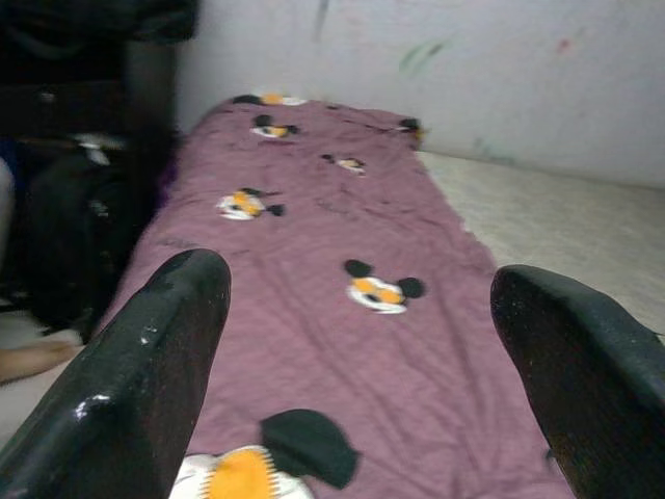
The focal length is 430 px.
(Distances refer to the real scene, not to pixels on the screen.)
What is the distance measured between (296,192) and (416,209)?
273 mm

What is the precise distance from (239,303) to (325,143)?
2.170ft

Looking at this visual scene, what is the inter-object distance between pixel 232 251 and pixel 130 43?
52.0 cm

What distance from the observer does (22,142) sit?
945 mm

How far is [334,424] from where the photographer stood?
469 mm

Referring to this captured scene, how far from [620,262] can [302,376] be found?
87.6 cm

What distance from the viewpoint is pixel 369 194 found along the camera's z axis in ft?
3.20

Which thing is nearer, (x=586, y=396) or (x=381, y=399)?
(x=586, y=396)

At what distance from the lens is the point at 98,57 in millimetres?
876

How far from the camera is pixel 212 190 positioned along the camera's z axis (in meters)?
0.87

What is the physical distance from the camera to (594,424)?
0.07 metres

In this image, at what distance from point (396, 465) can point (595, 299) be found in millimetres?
424

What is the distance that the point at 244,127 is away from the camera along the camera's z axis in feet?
3.71

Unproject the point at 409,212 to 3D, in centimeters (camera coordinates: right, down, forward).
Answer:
(16.6, -8.2, 94.3)

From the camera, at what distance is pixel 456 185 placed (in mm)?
1211

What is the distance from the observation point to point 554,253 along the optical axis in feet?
3.19

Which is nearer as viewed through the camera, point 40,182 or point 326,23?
point 40,182

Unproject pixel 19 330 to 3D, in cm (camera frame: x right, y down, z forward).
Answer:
(-73.2, 18.7, 98.1)

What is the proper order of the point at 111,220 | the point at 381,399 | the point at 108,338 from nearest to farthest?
the point at 108,338
the point at 381,399
the point at 111,220

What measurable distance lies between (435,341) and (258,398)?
271mm

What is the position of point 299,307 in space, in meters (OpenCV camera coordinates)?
(-0.052, 0.085, 0.626)

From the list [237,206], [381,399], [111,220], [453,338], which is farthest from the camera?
[111,220]

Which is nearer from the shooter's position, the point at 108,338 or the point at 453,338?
the point at 108,338
